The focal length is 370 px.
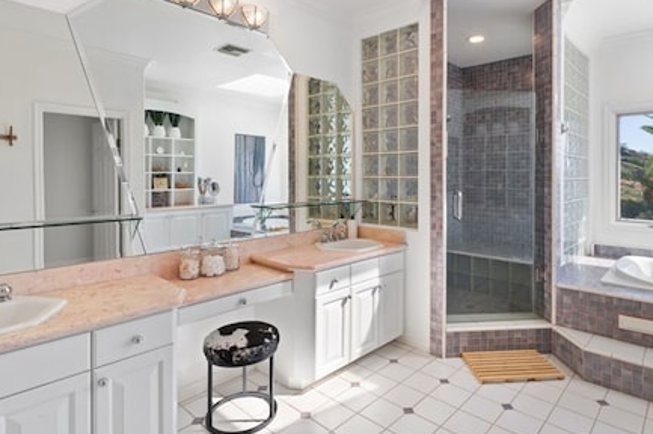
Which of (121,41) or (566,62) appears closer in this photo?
(121,41)

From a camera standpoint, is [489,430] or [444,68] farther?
[444,68]

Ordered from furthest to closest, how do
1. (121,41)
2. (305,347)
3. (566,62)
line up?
(566,62), (305,347), (121,41)

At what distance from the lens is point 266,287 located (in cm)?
229

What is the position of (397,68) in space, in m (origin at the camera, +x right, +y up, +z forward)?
(0.59, 1.23, 2.90)

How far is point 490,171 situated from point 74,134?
3649 mm

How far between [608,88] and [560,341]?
8.55 feet

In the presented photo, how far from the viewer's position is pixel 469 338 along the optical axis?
286cm

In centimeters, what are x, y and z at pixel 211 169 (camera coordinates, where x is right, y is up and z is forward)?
(-70, 32, 242)

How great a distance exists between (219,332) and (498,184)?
3.10 metres

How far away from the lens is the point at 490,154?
3887 millimetres

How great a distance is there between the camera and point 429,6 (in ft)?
8.58

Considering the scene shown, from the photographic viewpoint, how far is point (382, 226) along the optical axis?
3176 mm

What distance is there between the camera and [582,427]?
2040mm

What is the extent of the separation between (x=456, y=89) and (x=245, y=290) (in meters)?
3.13

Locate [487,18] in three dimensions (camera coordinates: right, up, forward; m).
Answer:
(1.42, 1.74, 2.97)

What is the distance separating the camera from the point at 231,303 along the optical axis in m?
2.14

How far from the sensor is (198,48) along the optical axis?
2.27 m

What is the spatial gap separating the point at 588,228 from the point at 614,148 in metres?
0.87

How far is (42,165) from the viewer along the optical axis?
1.84 meters

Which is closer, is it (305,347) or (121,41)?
(121,41)

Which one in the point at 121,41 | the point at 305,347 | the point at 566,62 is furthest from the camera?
the point at 566,62

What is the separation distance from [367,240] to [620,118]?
2.95 metres
